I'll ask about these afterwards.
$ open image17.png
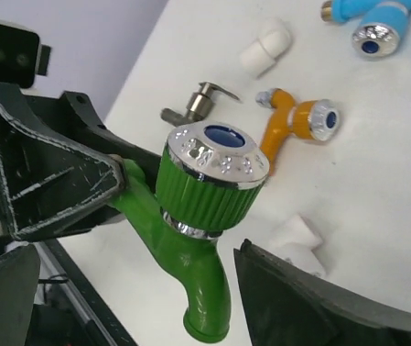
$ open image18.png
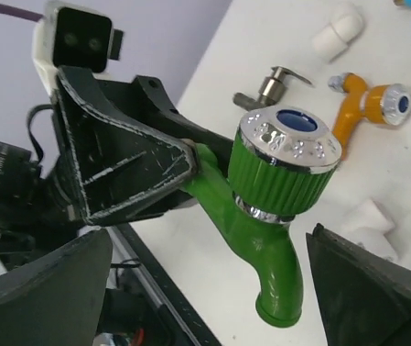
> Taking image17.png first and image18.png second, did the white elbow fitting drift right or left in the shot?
Right.
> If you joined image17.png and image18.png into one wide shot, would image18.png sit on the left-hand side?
Yes.
